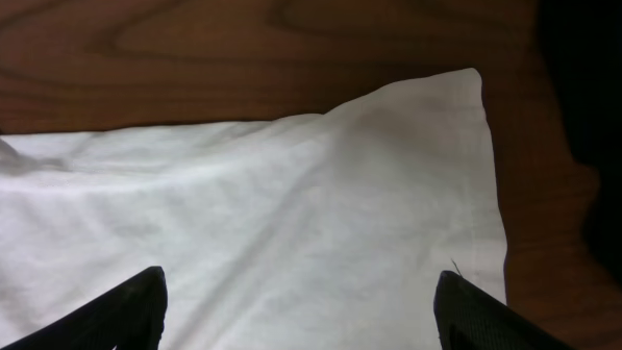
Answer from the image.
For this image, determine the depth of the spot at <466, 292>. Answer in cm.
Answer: Its depth is about 8.1 cm.
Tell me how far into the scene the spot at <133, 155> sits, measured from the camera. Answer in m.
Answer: 0.239 m, roughly.
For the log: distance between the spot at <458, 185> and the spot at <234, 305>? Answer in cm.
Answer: Close to 16.4 cm.
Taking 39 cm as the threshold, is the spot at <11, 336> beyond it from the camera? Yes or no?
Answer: no
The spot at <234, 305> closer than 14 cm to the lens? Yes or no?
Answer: no
